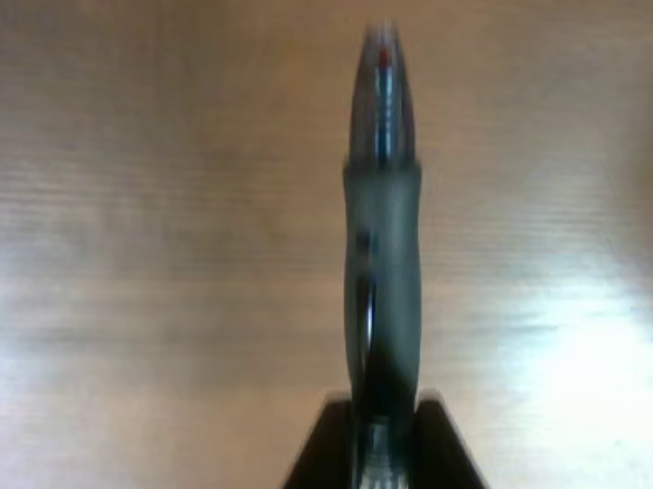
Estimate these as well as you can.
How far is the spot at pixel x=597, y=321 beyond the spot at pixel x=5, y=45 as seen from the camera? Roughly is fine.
36 mm.
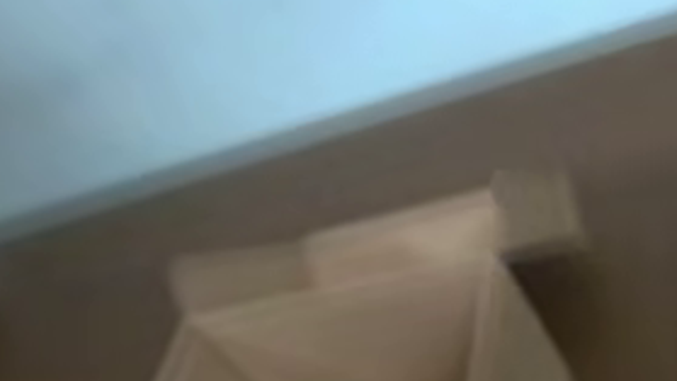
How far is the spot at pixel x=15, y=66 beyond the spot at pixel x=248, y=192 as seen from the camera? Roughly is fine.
121 mm.
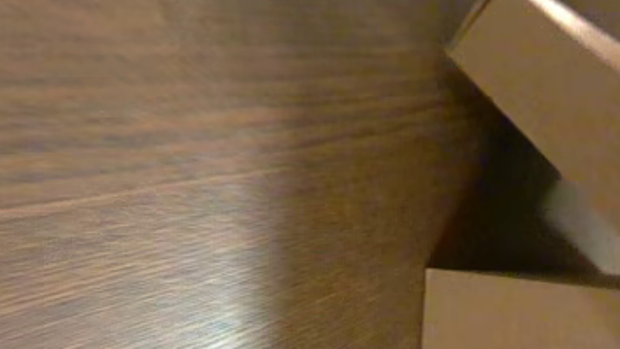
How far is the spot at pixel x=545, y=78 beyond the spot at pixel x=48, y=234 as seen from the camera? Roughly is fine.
61 mm.
